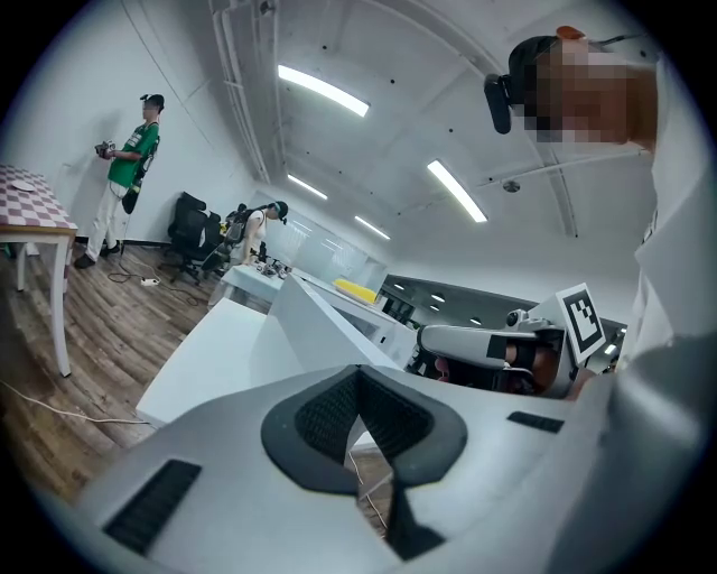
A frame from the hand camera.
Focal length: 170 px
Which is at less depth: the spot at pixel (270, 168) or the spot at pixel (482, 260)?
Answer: the spot at pixel (482, 260)
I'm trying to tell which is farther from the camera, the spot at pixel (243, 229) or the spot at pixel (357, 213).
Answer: the spot at pixel (357, 213)
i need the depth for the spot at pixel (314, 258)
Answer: 5.57 m
